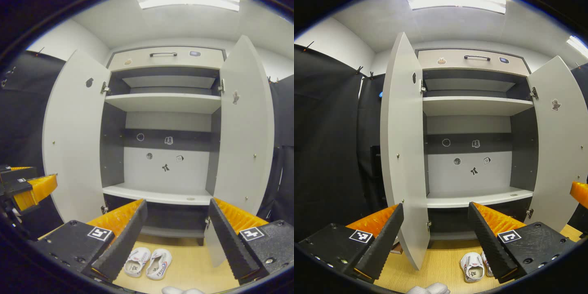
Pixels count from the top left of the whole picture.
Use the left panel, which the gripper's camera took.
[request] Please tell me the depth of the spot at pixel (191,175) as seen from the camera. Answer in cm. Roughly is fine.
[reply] 69 centimetres
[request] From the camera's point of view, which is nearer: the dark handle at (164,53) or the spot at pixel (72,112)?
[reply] The spot at pixel (72,112)
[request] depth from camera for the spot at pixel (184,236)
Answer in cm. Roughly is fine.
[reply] 42 centimetres
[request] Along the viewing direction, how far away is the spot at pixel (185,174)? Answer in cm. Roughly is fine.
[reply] 70 centimetres
